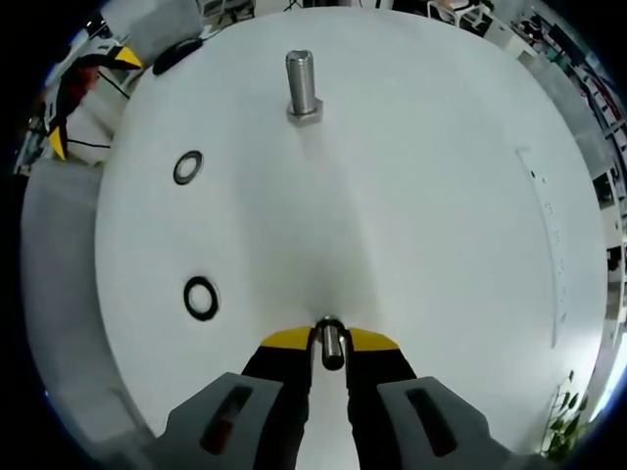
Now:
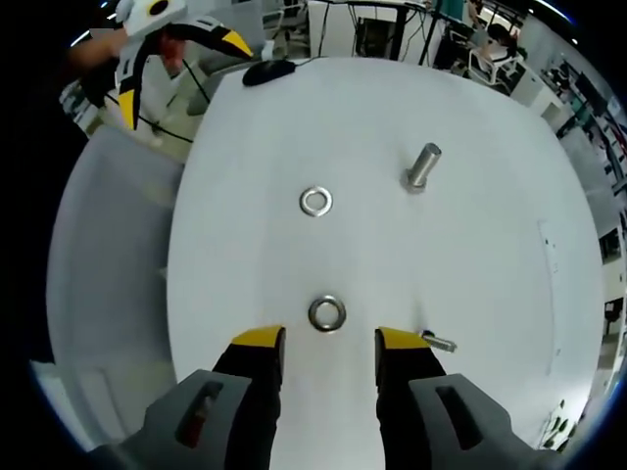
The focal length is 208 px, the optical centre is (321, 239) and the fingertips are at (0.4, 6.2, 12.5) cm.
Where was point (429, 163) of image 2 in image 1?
[303, 73]
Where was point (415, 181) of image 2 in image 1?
[303, 107]
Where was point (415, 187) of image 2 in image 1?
[303, 115]
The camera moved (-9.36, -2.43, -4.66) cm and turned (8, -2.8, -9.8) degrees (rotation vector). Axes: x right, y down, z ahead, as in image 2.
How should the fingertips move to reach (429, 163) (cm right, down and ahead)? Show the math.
Match in image 1: (303, 73)
Lens distortion: too large to triangulate
Depth ≈ 17.5 cm
Right of the camera ≈ 10.7 cm
Down from the camera ≈ -7.5 cm
From the fingertips = (right, down, depth) − fingertips = (10.7, -7.5, 17.5) − (0.4, 6.2, 12.5) = (10.3, -13.7, 5.0) cm
Between the fingers? no
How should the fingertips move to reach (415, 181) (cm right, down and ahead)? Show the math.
Match in image 1: (303, 107)
Lens distortion: too large to triangulate
Depth ≈ 20.8 cm
Right of the camera ≈ 10.5 cm
Down from the camera ≈ -6.4 cm
From the fingertips = (right, down, depth) − fingertips = (10.5, -6.4, 20.8) − (0.4, 6.2, 12.5) = (10.1, -12.6, 8.3) cm
Between the fingers? no
